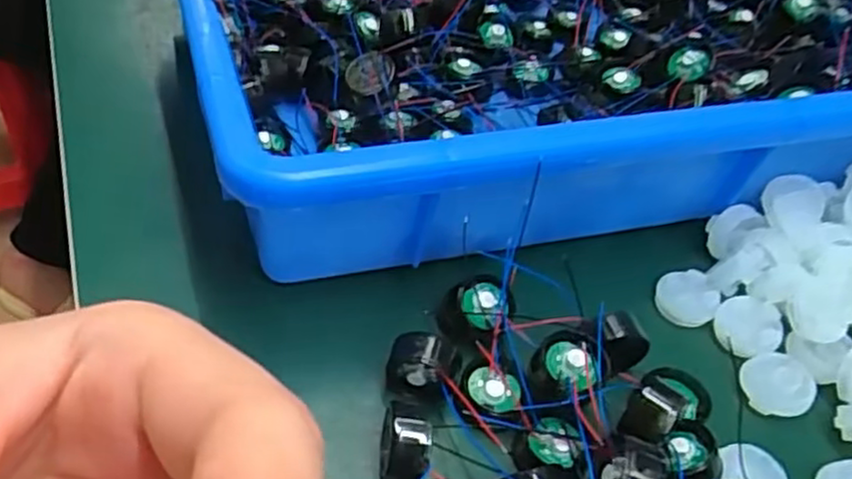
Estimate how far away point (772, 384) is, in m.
0.230
